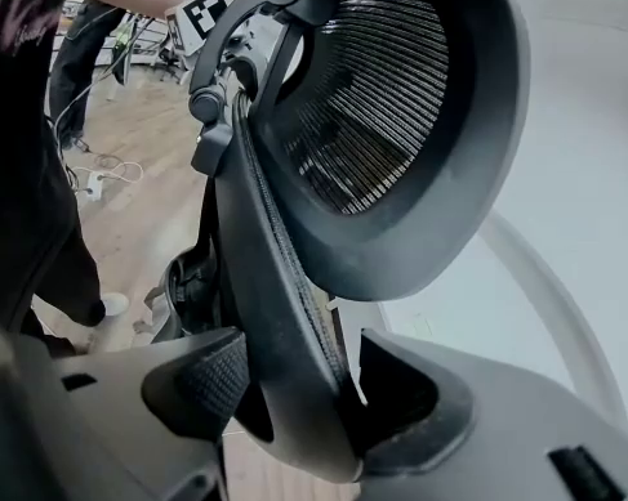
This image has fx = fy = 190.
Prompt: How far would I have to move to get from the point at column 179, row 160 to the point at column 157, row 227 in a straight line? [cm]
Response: 89.1 centimetres

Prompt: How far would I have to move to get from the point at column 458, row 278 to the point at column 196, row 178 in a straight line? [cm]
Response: 224.4 centimetres

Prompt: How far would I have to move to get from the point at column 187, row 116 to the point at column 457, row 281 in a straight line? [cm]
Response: 347.6 centimetres

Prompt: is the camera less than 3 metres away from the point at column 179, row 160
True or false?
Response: true

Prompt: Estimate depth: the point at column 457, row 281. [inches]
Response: 43.3 inches

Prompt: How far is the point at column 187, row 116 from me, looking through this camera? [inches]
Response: 79.7 inches

